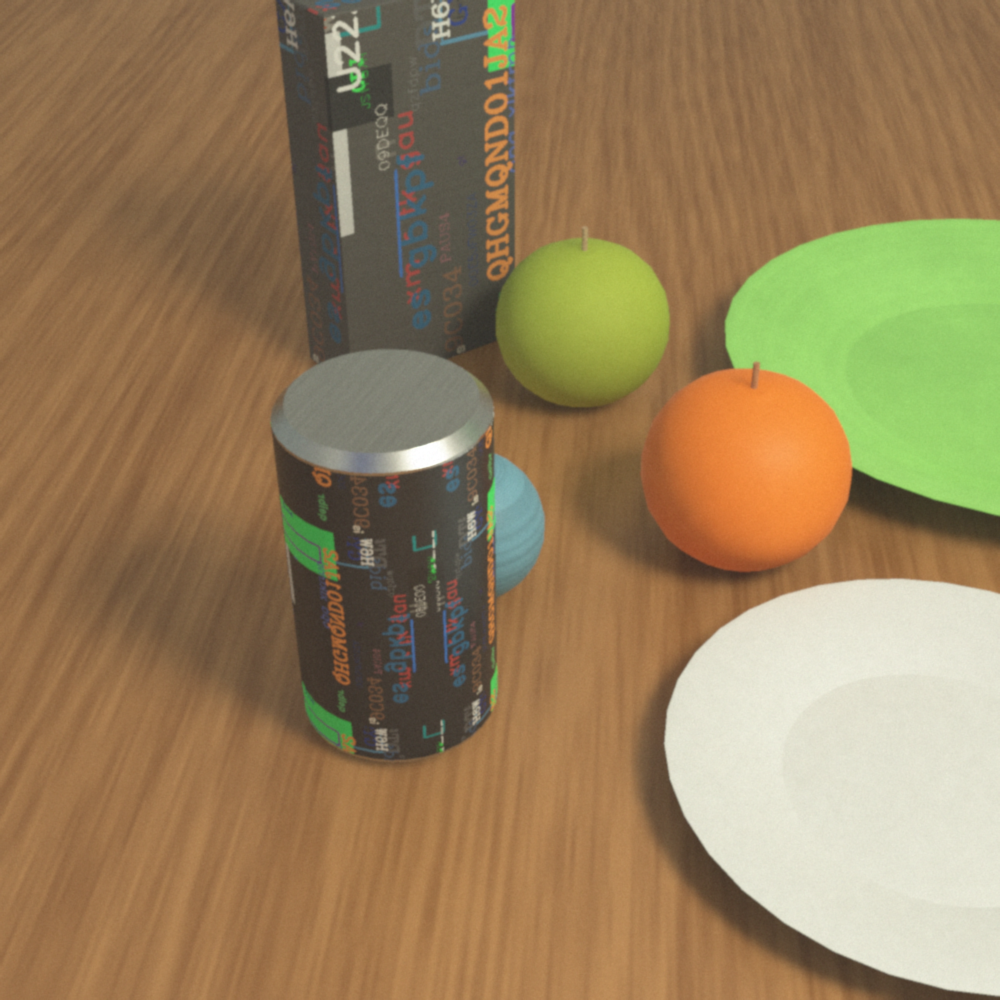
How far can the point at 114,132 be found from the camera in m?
0.922

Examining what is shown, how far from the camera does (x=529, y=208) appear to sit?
0.824 meters

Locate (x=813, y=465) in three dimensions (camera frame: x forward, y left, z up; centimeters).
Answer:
(51.3, -11.1, 1.2)

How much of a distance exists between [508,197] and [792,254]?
15.5cm

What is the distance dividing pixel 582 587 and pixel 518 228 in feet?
1.032

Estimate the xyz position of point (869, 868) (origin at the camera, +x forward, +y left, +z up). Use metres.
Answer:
(0.433, -0.110, -0.110)

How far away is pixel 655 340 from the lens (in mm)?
621

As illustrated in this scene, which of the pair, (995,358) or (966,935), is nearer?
(966,935)

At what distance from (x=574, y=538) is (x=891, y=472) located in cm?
12.8

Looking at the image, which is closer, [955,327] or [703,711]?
[703,711]

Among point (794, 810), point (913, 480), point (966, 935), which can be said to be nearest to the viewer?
point (966, 935)

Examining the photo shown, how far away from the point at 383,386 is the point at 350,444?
0.032 metres

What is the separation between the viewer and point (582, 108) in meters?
0.949

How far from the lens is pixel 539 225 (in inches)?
31.72

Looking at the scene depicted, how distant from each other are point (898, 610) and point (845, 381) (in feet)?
0.564

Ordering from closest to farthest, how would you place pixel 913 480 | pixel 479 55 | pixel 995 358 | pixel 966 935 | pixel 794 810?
pixel 966 935
pixel 794 810
pixel 913 480
pixel 479 55
pixel 995 358

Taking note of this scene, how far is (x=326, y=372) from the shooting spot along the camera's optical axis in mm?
440

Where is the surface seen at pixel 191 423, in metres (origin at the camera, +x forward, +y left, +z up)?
(0.644, 0.137, 0.034)

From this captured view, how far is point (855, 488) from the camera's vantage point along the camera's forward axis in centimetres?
59.9

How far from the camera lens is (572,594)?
0.545 meters

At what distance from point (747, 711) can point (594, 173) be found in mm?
467

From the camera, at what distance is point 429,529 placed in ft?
1.374
